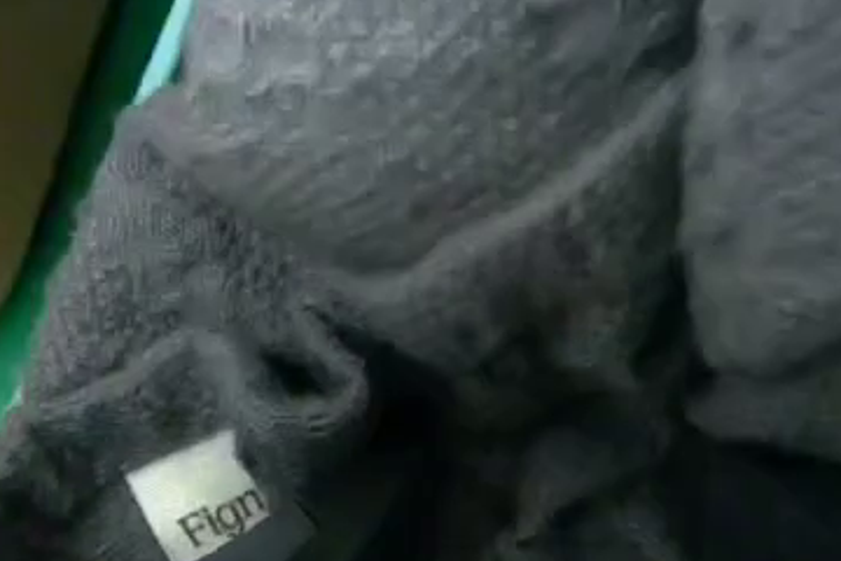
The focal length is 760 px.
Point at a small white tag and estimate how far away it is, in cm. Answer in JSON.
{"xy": [202, 501], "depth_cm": 7.8}
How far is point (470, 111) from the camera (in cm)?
6.9
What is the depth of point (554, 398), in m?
0.085
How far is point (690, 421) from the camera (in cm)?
8.3
